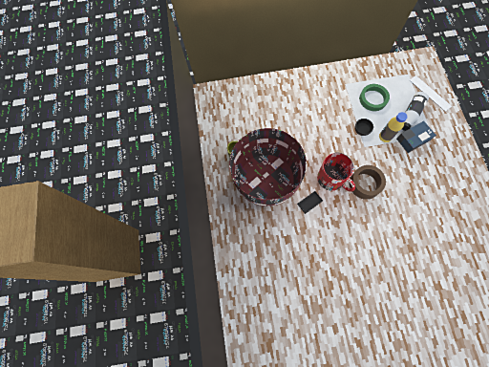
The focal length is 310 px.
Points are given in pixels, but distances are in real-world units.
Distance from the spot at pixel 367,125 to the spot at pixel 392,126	12 cm
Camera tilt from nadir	19 deg
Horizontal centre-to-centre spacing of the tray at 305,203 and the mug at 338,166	12 cm
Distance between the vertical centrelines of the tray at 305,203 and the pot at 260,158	16 cm
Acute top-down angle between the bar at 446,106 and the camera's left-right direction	53 deg
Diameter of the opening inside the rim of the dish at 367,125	6 cm
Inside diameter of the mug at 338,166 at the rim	9 cm
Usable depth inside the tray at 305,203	1 cm
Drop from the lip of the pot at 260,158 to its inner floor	15 cm
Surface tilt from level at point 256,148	78 deg
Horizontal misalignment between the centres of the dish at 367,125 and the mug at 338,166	22 cm
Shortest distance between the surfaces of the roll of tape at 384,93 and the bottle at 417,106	7 cm
